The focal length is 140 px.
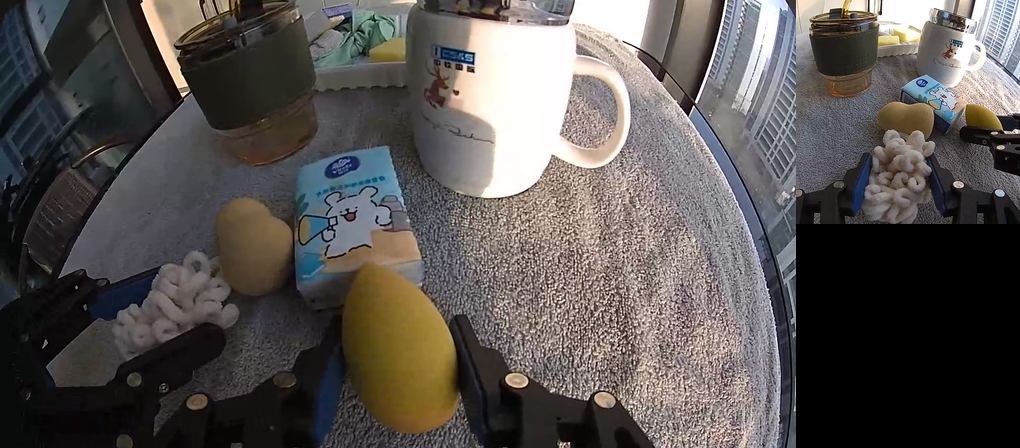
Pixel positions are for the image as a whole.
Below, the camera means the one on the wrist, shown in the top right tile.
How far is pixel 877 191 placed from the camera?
84 millimetres

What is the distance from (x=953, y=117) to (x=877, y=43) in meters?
0.128

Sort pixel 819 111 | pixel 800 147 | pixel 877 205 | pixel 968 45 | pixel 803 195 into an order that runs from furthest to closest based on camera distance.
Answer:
pixel 968 45 → pixel 819 111 → pixel 800 147 → pixel 877 205 → pixel 803 195

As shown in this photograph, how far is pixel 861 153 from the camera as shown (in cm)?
13.5

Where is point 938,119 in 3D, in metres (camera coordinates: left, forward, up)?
(-0.033, 0.156, -0.008)

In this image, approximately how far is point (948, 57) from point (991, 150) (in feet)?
0.456

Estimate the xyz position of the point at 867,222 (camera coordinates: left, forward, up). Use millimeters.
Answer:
(32, 91, -92)

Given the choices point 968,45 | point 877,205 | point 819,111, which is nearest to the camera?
point 877,205

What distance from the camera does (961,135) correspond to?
156mm

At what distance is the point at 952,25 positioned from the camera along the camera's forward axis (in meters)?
0.166

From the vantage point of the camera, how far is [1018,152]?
0.251 ft

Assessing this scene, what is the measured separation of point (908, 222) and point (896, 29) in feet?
1.382

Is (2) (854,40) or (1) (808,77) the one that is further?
(1) (808,77)

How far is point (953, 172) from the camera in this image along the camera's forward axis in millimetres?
134

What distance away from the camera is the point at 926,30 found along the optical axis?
0.639 ft

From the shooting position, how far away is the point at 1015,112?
0.224 meters

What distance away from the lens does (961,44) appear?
0.178 m

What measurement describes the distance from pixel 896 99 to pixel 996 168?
0.487 feet

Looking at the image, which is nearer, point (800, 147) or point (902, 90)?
point (800, 147)

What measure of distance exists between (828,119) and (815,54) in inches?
3.25

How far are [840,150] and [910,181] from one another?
0.086 meters

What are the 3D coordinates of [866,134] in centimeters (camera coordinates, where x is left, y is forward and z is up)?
(4.5, 15.3, -2.4)

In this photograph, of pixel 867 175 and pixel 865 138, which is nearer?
pixel 867 175
